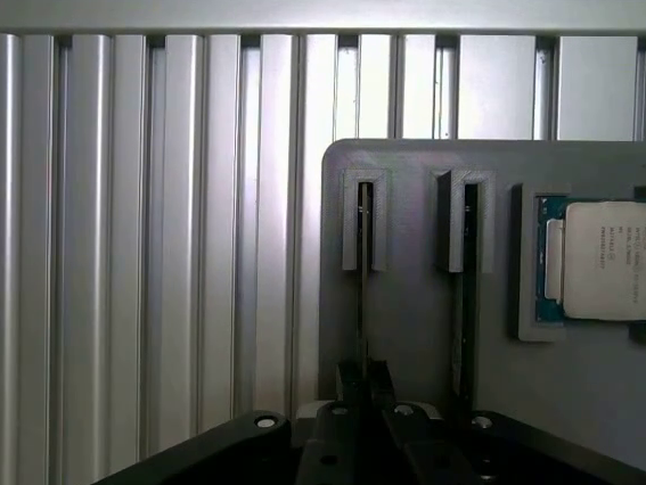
depth excess of point (325, 125) over point (476, 191) (m) = 0.032
depth of point (321, 353) (m) = 0.180
the ram at (362, 261) z distance from camera (m) = 0.154
viewer distance to the grey holder at (417, 338) (m) = 0.174
camera range to point (636, 459) (m) = 0.170
point (640, 454) observed depth (m) = 0.170
point (407, 279) camera range (m) = 0.174
measured depth of point (278, 34) (m) = 0.184
